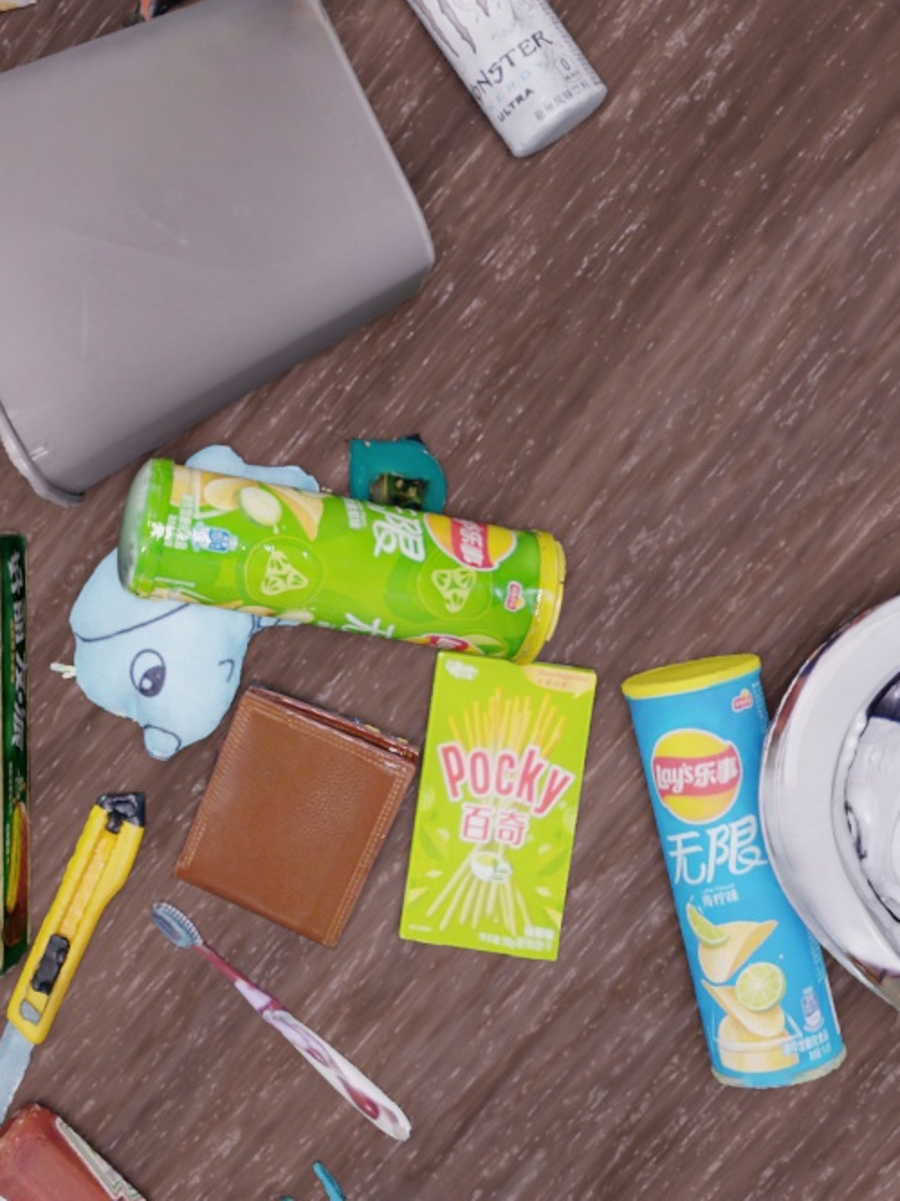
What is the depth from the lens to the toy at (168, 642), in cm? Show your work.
Edge pixels: (288, 464), (152, 758)
True size parallel to the image plane: about 17.3 cm
Apparent size = sqrt((288 - 152)^2 + (758 - 464)^2) = 324 px
Focal length: about 1650 px
Distance = focal length * true size / apparent size = 1650 * 17.3 / 324 = 88.1 cm
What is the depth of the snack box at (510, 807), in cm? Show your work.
Edge pixels: (518, 664), (477, 951)
True size parallel to the image plane: about 15.5 cm
Apparent size = sqrt((518 - 477)^2 + (951 - 664)^2) = 290 px
Distance = focal length * true size / apparent size = 1650 * 15.5 / 290 = 88.2 cm
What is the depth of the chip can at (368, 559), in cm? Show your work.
Edge pixels: (120, 523), (561, 607)
True size parallel to the image plane: about 22.7 cm
Apparent size = sqrt((561 - 120)^2 + (607 - 523)^2) = 449 px
Distance = focal length * true size / apparent size = 1650 * 22.7 / 449 = 83.4 cm
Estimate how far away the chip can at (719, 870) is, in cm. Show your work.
Edge pixels: (688, 663), (787, 1086)
True size parallel to the image plane: about 22.4 cm
Apparent size = sqrt((787 - 688)^2 + (1086 - 663)^2) = 434 px
Distance = focal length * true size / apparent size = 1650 * 22.4 / 434 = 85.2 cm
